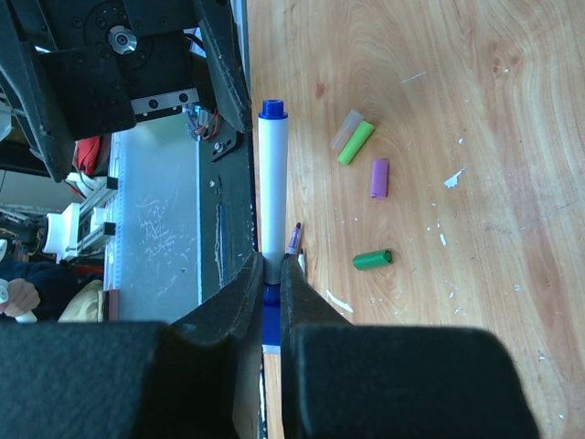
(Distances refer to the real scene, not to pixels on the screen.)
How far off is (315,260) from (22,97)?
0.250 meters

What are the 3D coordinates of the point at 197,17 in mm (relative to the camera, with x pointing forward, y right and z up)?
(200, -52, 113)

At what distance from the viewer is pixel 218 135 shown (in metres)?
0.492

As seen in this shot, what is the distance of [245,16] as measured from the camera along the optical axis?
0.494m

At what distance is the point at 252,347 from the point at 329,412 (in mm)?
56

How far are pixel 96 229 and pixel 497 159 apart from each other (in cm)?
84.6

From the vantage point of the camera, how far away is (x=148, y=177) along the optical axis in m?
0.687

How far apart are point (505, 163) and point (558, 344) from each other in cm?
11.0

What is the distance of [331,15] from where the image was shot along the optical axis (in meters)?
0.364

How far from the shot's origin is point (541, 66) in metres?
0.218

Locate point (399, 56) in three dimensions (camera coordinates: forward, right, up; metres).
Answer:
(0.296, 0.092, 0.135)

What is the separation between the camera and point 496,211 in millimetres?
227

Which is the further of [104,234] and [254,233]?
[104,234]

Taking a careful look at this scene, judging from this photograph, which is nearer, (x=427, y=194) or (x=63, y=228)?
(x=427, y=194)

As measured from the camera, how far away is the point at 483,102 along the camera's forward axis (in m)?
0.241

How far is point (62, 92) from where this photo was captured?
204mm

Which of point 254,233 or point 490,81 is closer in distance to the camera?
point 490,81
